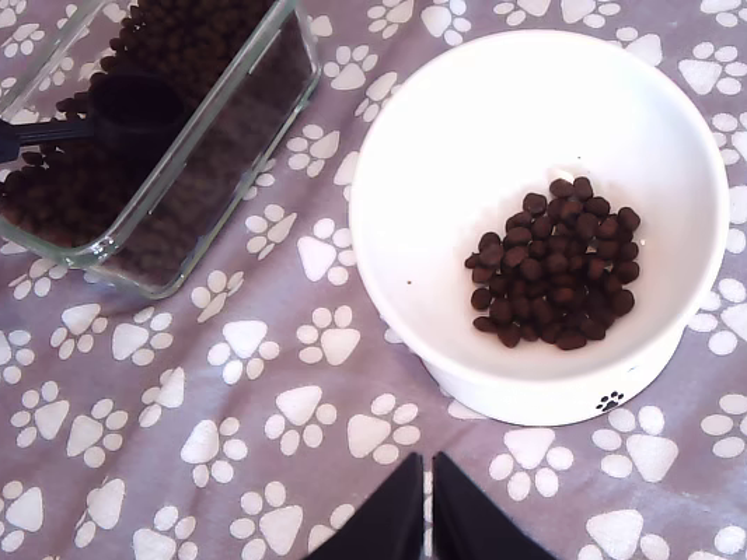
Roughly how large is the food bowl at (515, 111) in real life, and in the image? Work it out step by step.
Actual size ≈ 14.5 cm
Edges: (437, 381), (632, 56)
Size in the image = √((632 − 437)² + (381 − 56)²) = 379 px
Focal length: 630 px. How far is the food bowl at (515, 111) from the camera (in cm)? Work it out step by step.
Distance from the camera = focal length × actual size / size in the image = 630 × 14.5 / 379 = 24.1 cm
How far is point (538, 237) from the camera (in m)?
0.251
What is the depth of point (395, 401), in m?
0.283
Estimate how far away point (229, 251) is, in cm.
33.6
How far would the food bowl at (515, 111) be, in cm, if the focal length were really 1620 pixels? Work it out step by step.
Distance from the camera = focal length × actual size / size in the image = 1620 × 14.5 / 379 = 62.0 cm
